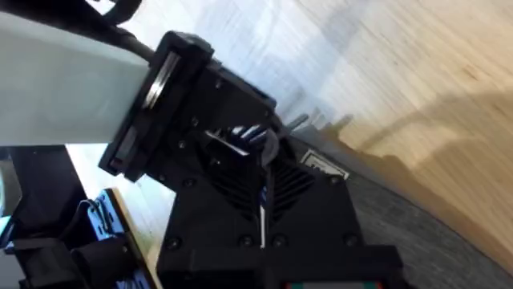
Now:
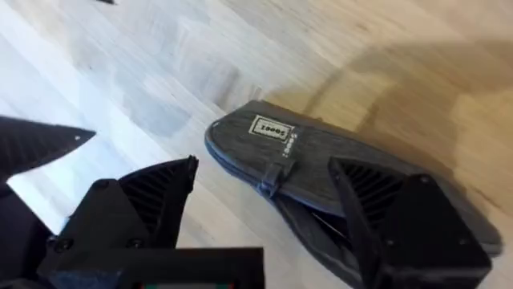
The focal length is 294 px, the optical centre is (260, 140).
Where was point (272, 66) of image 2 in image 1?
[344, 94]
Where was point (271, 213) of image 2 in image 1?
hidden
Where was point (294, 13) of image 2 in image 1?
[385, 40]
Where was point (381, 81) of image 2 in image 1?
[477, 144]
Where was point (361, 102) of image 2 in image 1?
[444, 163]
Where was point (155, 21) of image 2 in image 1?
[232, 20]
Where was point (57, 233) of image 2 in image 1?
[90, 202]
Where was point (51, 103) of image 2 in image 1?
hidden
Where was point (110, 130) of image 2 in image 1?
hidden
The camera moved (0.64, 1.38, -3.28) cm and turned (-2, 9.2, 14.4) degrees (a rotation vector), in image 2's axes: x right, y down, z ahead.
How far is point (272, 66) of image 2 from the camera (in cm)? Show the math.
In image 1: (344, 94)
Lens distortion: small
Without the rotation = (344, 94) rotated by (2, -9.2, -14.4) degrees = (281, 72)
Parallax in x = 281 - 272 = 9 px, too small to triangulate
Estimated depth ~ 29.7 cm
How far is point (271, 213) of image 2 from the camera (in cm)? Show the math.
In image 1: hidden, so can't triangulate
Estimated depth ~ 32.3 cm
